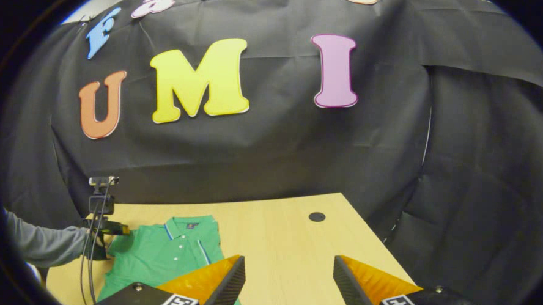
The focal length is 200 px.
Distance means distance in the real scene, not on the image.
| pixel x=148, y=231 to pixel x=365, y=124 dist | 90.3 centimetres |
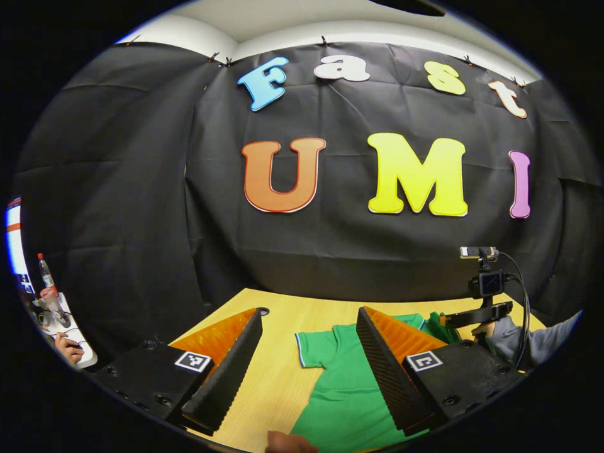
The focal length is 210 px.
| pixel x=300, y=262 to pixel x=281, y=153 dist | 45.5 centimetres |
